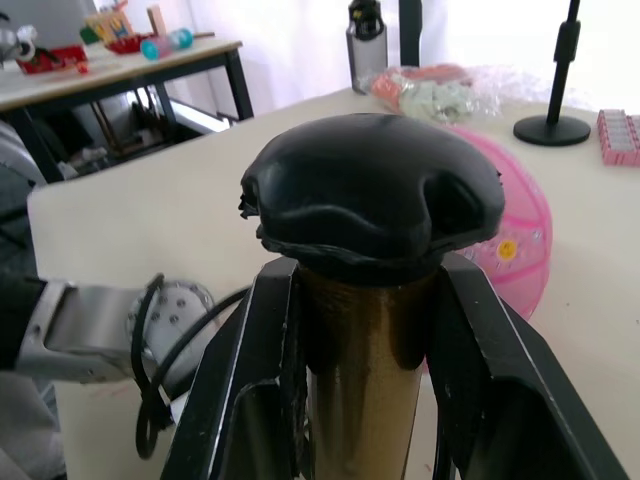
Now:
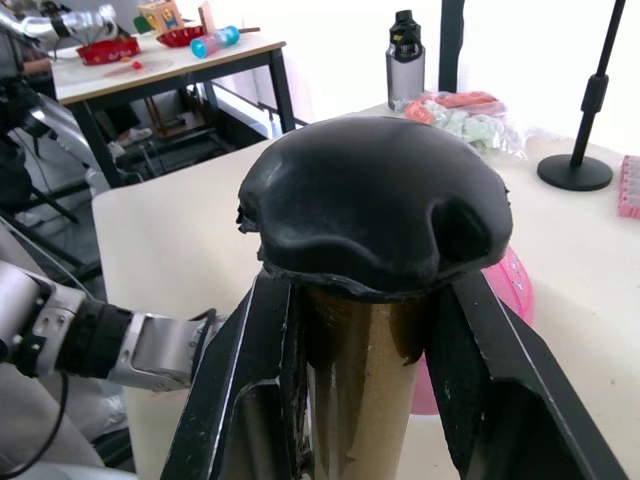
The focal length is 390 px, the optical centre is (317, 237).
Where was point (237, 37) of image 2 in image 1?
[191, 40]
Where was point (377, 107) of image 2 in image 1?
[343, 91]
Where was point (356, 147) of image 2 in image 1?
moved
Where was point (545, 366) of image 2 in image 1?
on the gripper
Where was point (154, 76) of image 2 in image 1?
[102, 78]
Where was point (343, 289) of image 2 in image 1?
on the gripper
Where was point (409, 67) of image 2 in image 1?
[371, 44]
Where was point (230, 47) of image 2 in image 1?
[183, 49]
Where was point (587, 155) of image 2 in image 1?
[563, 113]
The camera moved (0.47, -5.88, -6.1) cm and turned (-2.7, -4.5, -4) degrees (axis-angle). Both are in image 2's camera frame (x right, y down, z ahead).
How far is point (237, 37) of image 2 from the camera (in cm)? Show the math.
Match in image 1: (191, 40)
Lens distortion: small
Corrected for the turn = (191, 40) rotated by (2.7, 4.5, 4) degrees = (236, 13)
Disparity in y = 13 − 37 = -24 px
Pixels from centre = 13 − 237 = -224 px
Depth = (focal length × move down − pixels from centre × move ahead) ÷ disparity = (390 × (-5.88) − (-224) × (-6.1)) ÷ (-24) = (-2293.2 − 1366.4) ÷ (-24) = -3659.6 ÷ (-24) = 152.5 cm
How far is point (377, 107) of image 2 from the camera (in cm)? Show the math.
Match in image 1: (343, 91)
Lens distortion: small
Corrected for the turn = (343, 91) rotated by (2.7, 4.5, 4) degrees = (386, 71)
Disparity in y = 71 − 107 = -36 px
Pixels from centre = 71 − 237 = -166 px
Depth = (focal length × move down − pixels from centre × move ahead) ÷ disparity = (390 × (-5.88) − (-166) × (-6.1)) ÷ (-36) = (-2293.2 − 1012.6) ÷ (-36) = -3305.8 ÷ (-36) = 91.8 cm
